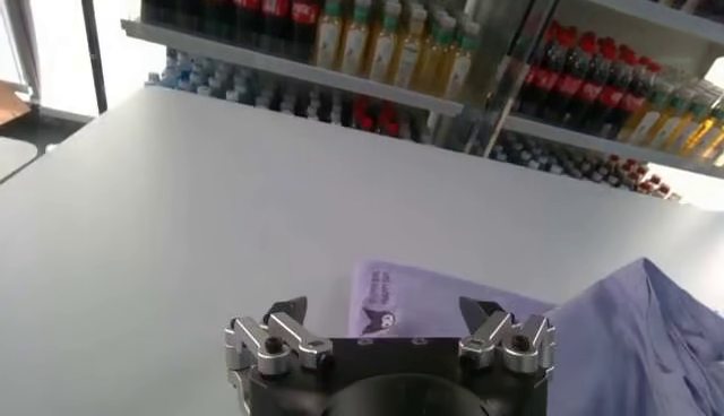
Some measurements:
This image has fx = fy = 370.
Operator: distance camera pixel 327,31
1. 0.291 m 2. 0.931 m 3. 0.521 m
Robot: 2. 0.931 m
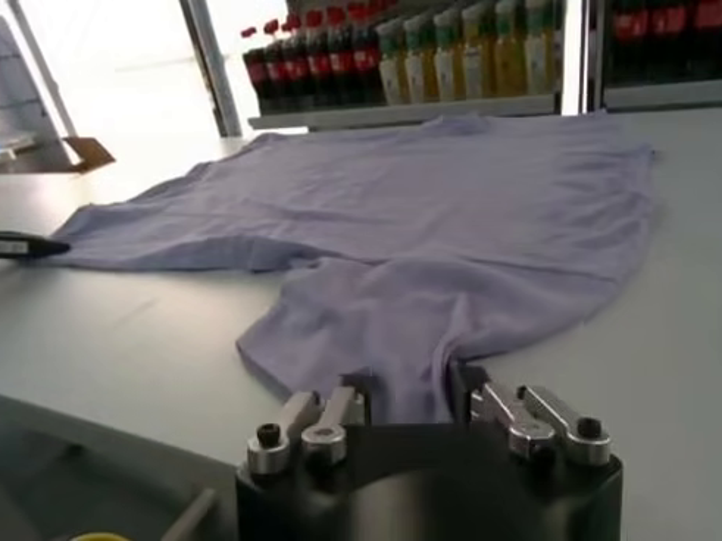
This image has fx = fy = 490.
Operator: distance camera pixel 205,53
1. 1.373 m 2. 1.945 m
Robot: 1. 1.373 m
